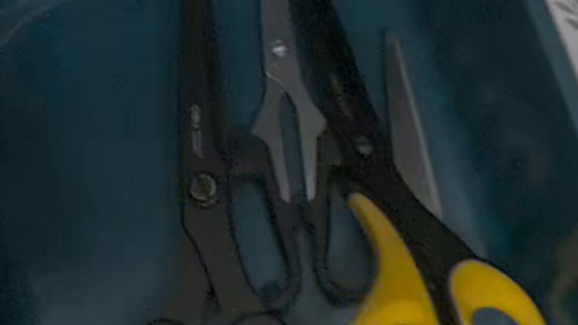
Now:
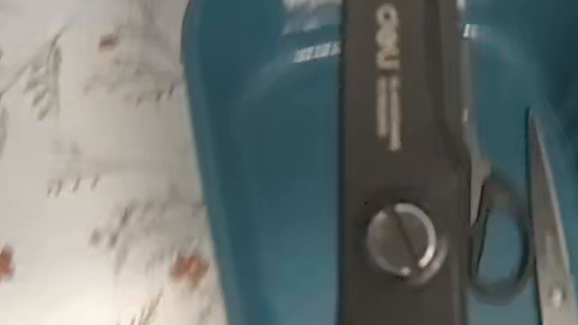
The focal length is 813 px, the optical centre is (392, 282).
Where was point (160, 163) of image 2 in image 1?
out of view
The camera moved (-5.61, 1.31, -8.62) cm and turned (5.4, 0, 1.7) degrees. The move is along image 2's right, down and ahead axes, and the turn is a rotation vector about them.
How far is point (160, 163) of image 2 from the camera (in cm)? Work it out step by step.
Same point in image 1: out of view, so can't triangulate
Depth by eye ≈ 33.3 cm
